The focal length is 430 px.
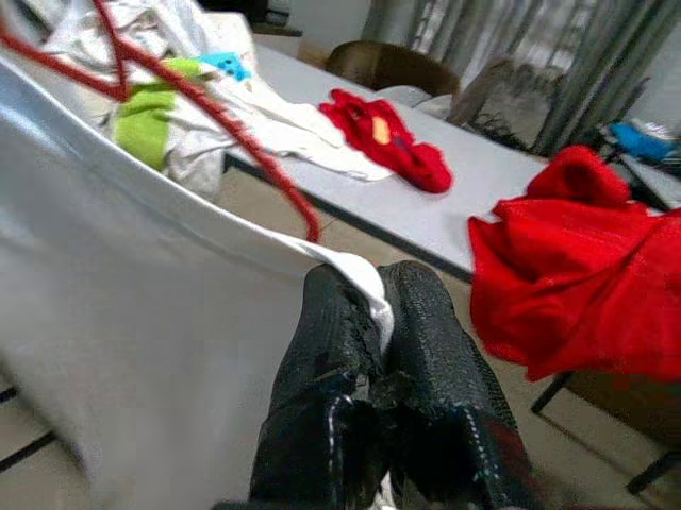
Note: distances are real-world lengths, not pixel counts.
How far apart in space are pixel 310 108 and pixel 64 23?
1.144 feet

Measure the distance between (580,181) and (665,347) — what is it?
20.6 cm

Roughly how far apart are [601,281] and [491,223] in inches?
6.02

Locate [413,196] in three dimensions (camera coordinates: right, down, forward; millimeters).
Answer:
(100, -72, 588)

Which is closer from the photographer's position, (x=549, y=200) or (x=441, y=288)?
(x=441, y=288)

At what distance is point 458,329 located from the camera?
0.232 ft

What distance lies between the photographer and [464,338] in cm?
7.0

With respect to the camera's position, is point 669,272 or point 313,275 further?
point 669,272

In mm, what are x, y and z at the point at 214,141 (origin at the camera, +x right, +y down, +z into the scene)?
(-153, -129, 519)

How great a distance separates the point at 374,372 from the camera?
6.2 centimetres

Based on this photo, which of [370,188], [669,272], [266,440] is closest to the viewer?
[266,440]

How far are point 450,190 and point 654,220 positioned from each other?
0.859 ft

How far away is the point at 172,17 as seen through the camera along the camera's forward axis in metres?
0.636

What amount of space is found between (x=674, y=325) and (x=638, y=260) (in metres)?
0.067

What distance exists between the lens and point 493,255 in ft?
1.597

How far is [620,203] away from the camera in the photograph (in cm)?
49.7

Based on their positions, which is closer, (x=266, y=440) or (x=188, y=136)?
(x=266, y=440)

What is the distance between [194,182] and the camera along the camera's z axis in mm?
530

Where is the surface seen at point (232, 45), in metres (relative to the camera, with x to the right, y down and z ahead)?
(-0.168, -0.316, 0.664)

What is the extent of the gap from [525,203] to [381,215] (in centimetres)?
16.7

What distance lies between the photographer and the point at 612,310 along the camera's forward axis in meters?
0.405

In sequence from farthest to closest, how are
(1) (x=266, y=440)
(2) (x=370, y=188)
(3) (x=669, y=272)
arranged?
(2) (x=370, y=188), (3) (x=669, y=272), (1) (x=266, y=440)

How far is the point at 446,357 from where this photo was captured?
0.064 meters
